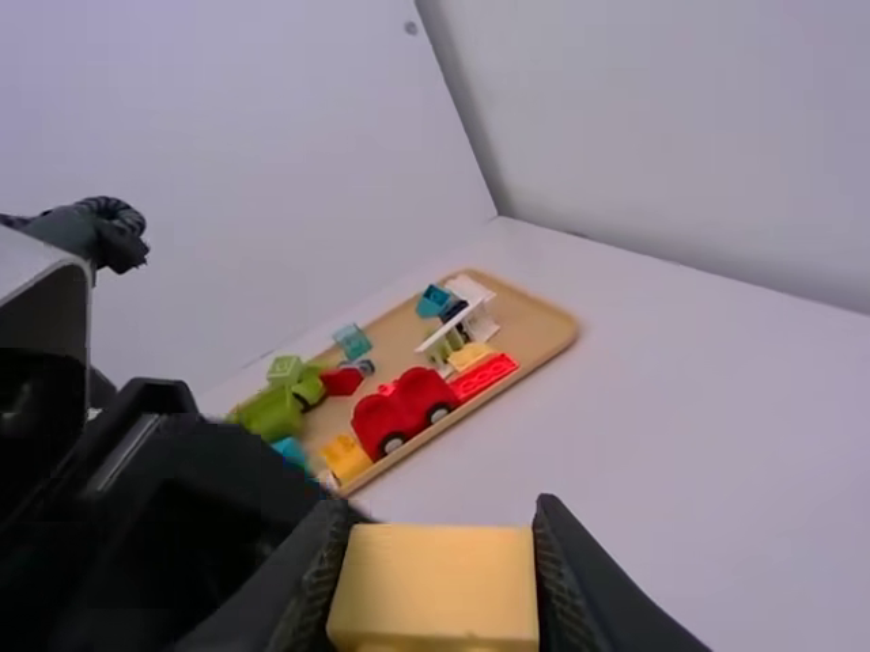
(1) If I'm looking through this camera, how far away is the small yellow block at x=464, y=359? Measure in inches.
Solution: 20.6
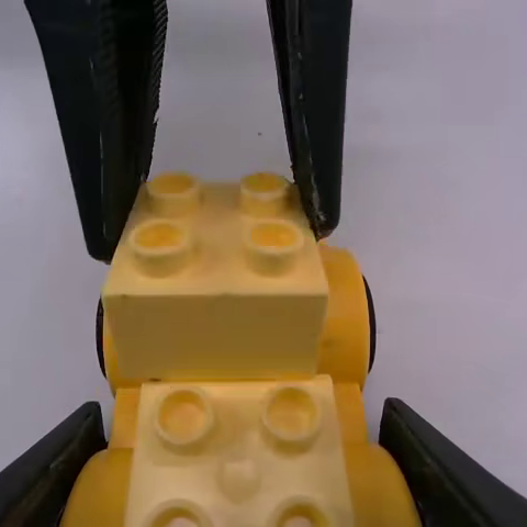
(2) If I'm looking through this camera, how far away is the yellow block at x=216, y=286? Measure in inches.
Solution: 2.5
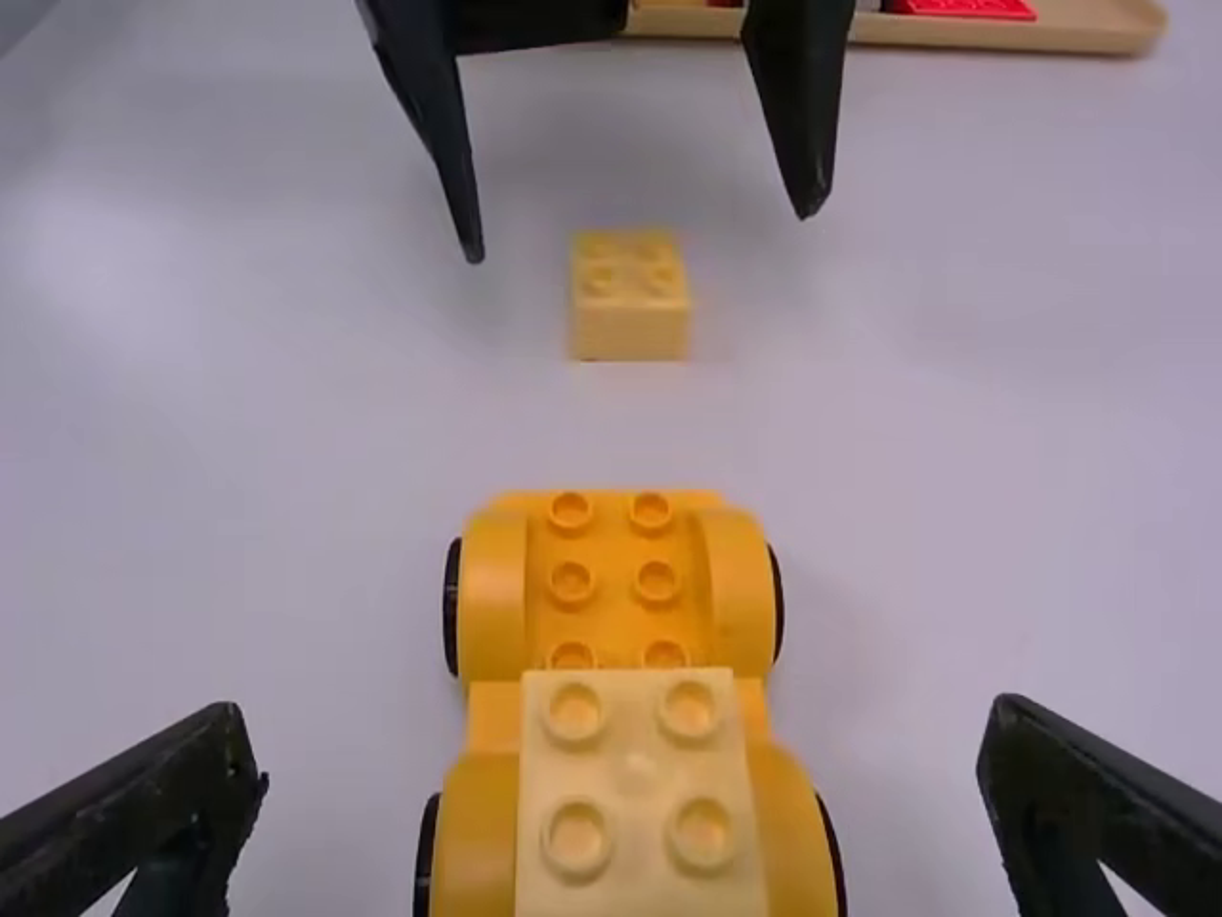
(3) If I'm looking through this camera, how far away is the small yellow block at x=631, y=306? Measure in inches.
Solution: 7.8
